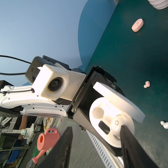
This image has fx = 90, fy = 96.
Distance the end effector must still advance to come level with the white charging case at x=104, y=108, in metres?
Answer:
0.029 m.
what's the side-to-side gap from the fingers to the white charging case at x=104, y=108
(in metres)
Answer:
Right 0.016 m.
